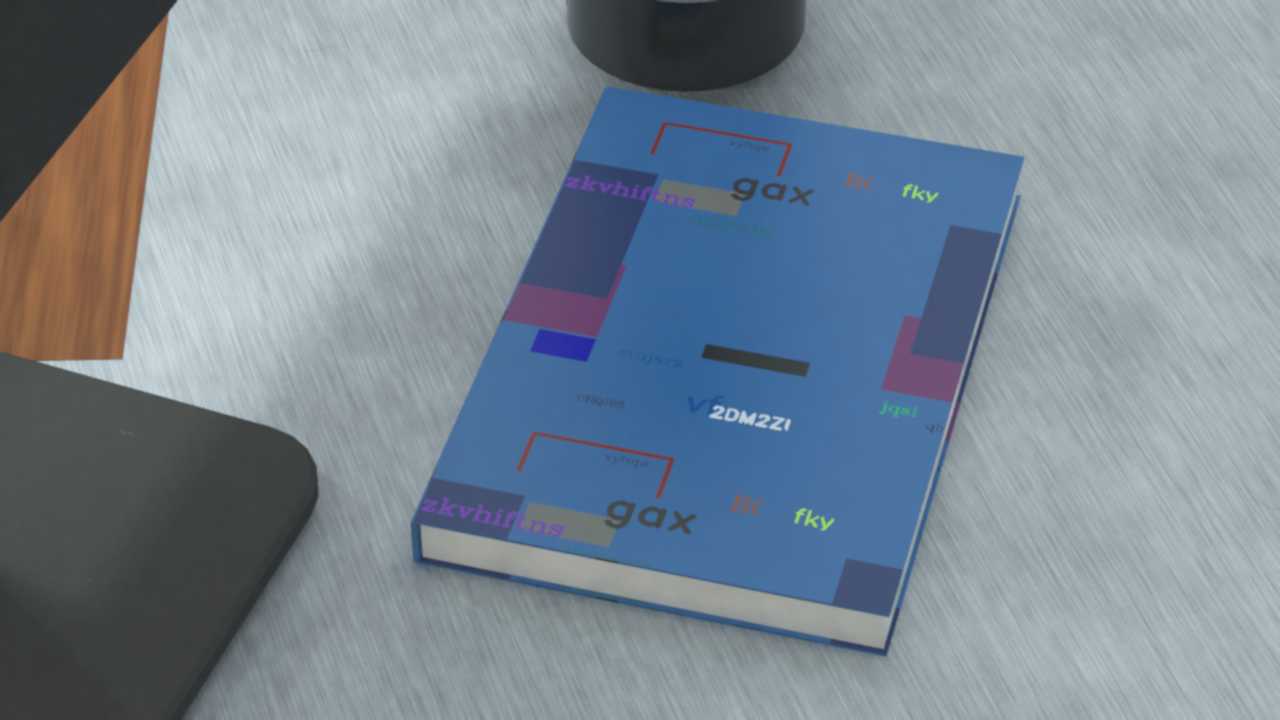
i need the depth for the book at (728,371) Answer: Around 1053 mm.
Give the depth of the surface at (950,330) relative to the camera. Answer: Around 1066 mm.
i need the depth for the surface at (944,101) Answer: Around 1180 mm.
Camera-to-surface at (199,437) range? Answer: Around 1045 mm.
Quick one: depth of the surface at (737,296)? Answer: Around 1079 mm.
i need the depth for the surface at (933,181) Answer: Around 1120 mm.
How far does the surface at (619,466) lie from the point of view of this shot? Answer: Around 1023 mm.
